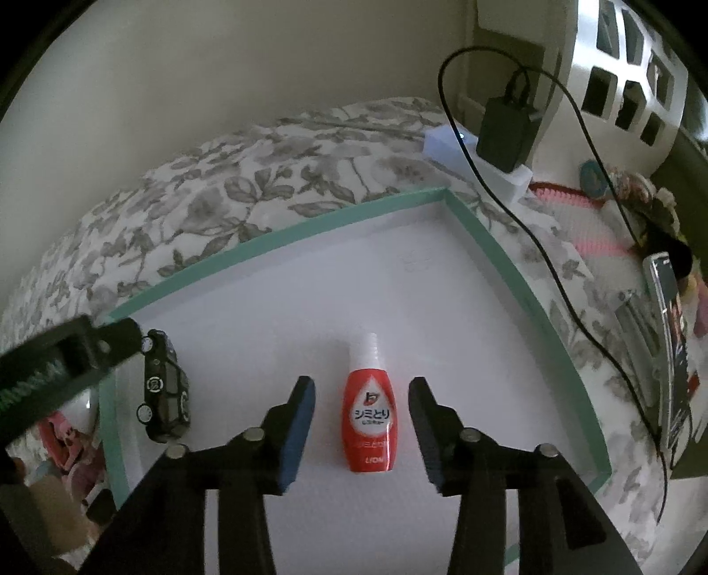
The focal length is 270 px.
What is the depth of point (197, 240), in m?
0.214
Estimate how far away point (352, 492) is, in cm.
12.3
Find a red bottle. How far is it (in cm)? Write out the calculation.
Location: (370, 418)
Edges: (343, 402), (394, 402)
Apparent span = 394 − 343 = 51 px
True span ≈ 2.5 cm
Distance = focal length × true span / apparent span = 270 × 2.5 / 51 = 13.2 cm
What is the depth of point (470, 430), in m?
0.077
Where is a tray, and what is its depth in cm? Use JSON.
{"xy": [409, 268], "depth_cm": 18.5}
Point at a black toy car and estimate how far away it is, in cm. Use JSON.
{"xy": [163, 414], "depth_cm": 11.7}
